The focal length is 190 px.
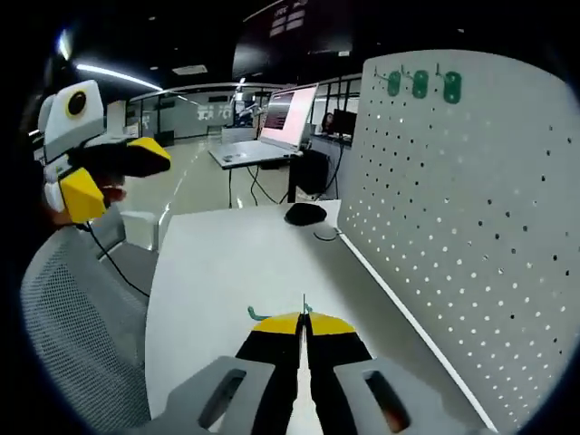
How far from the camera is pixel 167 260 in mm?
286

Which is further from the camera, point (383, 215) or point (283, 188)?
point (283, 188)

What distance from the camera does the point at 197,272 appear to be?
27.9cm

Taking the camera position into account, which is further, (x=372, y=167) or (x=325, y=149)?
(x=325, y=149)

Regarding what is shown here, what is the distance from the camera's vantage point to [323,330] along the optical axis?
8.2 centimetres

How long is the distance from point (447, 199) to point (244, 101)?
5863 mm

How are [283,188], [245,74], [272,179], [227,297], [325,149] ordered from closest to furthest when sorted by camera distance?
[227,297]
[245,74]
[325,149]
[283,188]
[272,179]

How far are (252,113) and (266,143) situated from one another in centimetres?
378.2

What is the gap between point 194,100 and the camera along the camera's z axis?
170.78 inches

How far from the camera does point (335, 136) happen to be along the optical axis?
2670mm

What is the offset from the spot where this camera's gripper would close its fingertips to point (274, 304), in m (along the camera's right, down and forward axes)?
(-0.050, 0.061, 0.125)

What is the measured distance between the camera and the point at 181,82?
12.719 ft

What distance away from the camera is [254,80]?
451.4 centimetres

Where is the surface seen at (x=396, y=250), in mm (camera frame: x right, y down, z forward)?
(144, 43, 264)

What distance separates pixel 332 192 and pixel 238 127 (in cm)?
273.4

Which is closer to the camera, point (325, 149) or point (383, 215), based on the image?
point (383, 215)

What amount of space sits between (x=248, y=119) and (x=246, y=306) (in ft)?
14.842

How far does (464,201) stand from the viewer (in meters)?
0.153

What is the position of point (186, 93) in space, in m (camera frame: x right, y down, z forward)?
(-3.566, -3.976, 4.115)

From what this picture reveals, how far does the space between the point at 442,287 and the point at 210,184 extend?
10.018 feet

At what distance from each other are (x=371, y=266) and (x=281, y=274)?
167 mm

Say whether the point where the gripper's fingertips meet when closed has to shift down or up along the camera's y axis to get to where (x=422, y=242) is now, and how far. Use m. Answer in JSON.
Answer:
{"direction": "up", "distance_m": 0.029}

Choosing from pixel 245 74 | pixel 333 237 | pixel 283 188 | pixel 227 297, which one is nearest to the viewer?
pixel 227 297

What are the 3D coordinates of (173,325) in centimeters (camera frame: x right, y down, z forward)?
(-17.3, 14.0, 18.8)

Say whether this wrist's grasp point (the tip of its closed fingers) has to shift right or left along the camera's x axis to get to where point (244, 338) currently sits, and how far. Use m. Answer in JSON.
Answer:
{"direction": "left", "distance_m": 0.083}

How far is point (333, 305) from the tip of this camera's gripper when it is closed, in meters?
0.152

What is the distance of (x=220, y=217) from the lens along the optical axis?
1.419 ft
